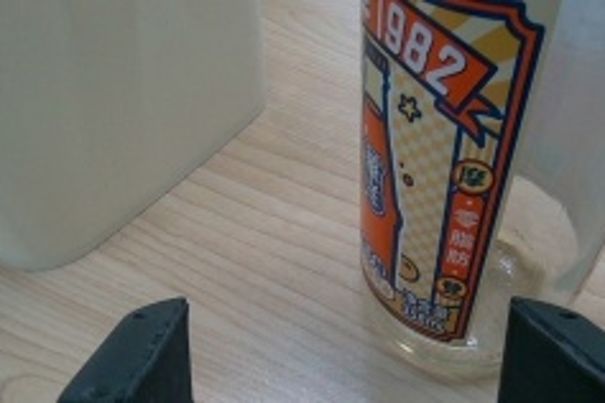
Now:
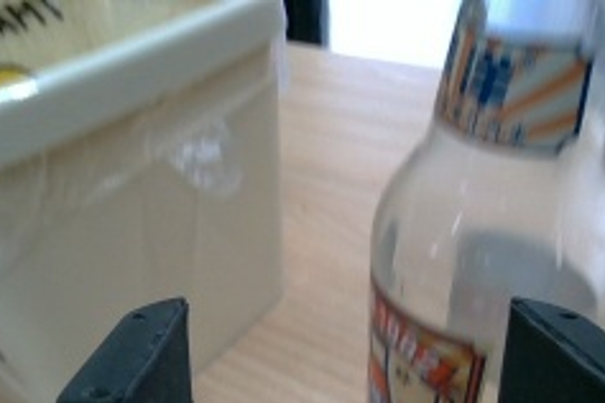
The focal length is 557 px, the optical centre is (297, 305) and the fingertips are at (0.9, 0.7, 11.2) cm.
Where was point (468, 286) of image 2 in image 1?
out of view
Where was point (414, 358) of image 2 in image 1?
[428, 64]
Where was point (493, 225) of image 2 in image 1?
out of view
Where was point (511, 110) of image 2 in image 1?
out of view
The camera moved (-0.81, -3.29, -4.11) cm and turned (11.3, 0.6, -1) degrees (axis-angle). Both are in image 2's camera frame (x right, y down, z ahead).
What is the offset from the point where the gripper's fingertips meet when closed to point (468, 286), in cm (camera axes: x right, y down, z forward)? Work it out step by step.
Same point in image 1: out of view, so can't triangulate
Depth by eye ≈ 11.9 cm
Right of the camera = (x - centre x) × depth / focal length = (468 - 297) × 11.9 / 557 = 3.7 cm
Down from the camera = (y - centre y) × depth / focal length = (286 - 305) × 11.9 / 557 = -0.4 cm
From the fingertips = (right, down, depth) - fingertips = (3.7, -0.4, 11.9) - (0.9, 0.7, 11.2) = (2.8, -1.1, 0.7) cm
Is that point where the fingertips would close? maybe
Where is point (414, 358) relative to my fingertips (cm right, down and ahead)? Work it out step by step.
Same point in image 1: (428, 64)
Lens distortion: small
With the camera's turn undone = (428, 64) rotated by (-11.3, -0.6, 1) degrees = (417, 188)
Shift in y = 188 - 358 = -170 px
Pixels from centre = 188 - 305 = -117 px
Depth = (focal length × move down - pixels from centre × move ahead) / shift = (557 × (-3.29) - (-117) × (-4.11)) / (-170) = (-1832.53 - 480.87) / (-170) = -2313.4 / (-170) = 13.6 cm
Right of the camera = (x - centre x) × depth / focal length = (414 - 297) × 13.6 / 557 = 2.9 cm
Down from the camera = (y - centre y) × depth / focal length = (358 - 305) × 13.6 / 557 = 1.3 cm
From the fingertips = (right, down, depth) - fingertips = (2.9, 1.3, 13.6) - (0.9, 0.7, 11.2) = (2.0, 0.6, 2.4) cm
Is that point where the fingertips would close? no
